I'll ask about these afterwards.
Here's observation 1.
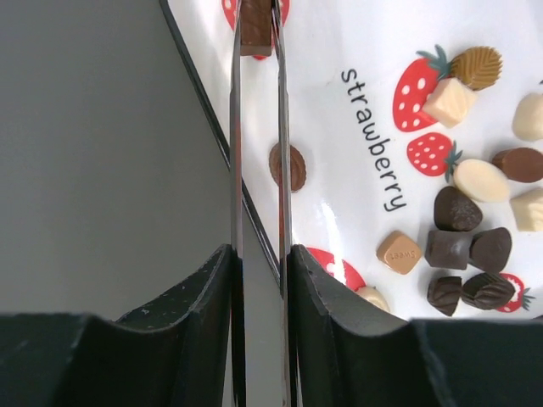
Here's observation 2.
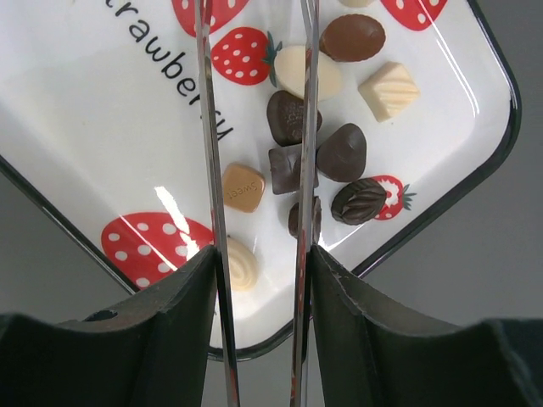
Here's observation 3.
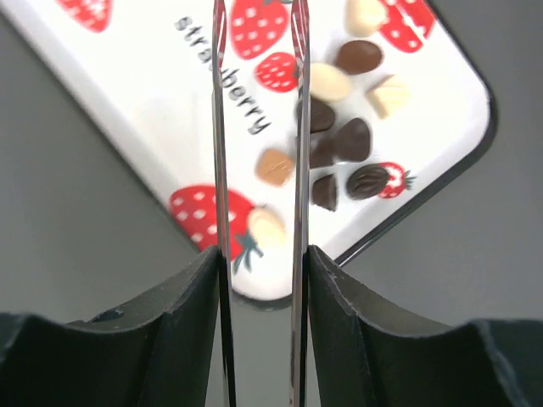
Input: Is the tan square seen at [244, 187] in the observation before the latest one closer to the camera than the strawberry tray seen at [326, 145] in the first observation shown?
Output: yes
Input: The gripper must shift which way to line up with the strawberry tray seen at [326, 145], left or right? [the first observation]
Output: right
